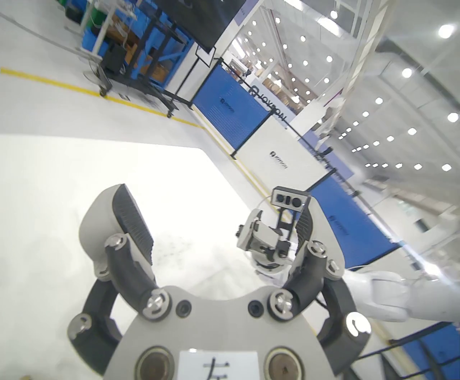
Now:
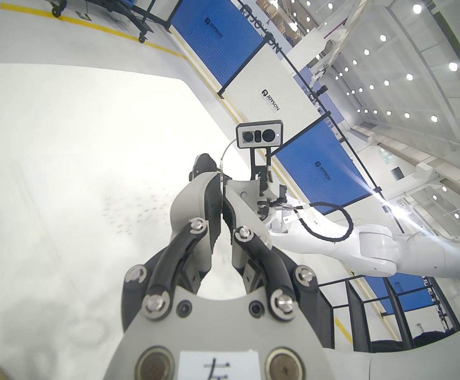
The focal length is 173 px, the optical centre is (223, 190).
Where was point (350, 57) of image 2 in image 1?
[350, 119]
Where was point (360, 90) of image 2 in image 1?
[365, 146]
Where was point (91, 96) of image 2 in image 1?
[132, 164]
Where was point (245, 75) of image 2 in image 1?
[255, 140]
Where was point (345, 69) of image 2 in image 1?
[348, 129]
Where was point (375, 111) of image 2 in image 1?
[384, 165]
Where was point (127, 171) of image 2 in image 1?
[152, 221]
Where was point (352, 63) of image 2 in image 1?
[352, 124]
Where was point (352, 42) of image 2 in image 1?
[350, 107]
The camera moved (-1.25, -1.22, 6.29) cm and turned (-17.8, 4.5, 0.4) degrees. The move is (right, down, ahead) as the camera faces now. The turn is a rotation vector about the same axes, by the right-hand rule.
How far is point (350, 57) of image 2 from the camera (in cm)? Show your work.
Match in image 1: (350, 119)
Lens distortion: too large to triangulate
Depth by eye ≈ 475.8 cm
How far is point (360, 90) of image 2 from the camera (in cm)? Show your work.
Match in image 1: (365, 146)
Lens distortion: too large to triangulate
Depth by eye ≈ 499.9 cm
